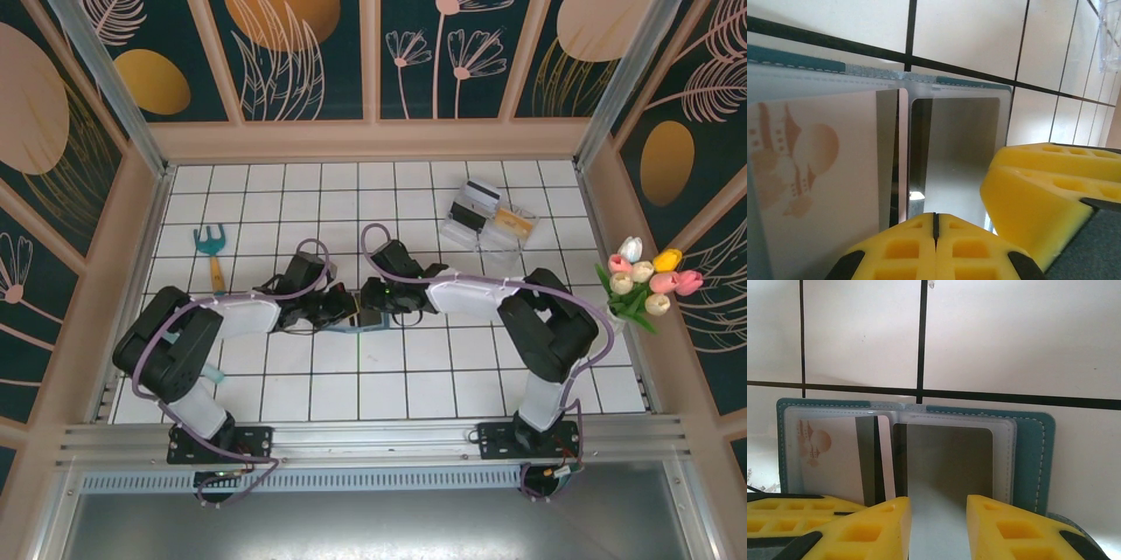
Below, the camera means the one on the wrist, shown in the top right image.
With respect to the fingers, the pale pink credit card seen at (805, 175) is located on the left.
